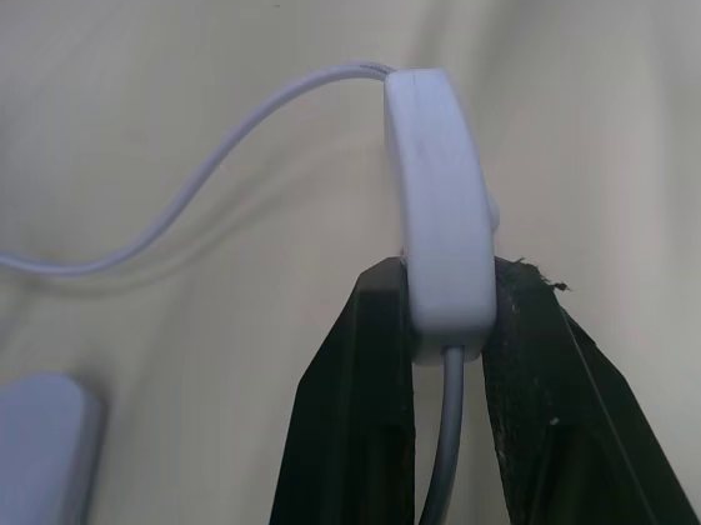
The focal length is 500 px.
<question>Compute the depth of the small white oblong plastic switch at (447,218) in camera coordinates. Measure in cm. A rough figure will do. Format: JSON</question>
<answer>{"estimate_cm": 8}</answer>
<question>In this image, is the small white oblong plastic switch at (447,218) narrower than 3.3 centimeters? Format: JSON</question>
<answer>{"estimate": true}</answer>
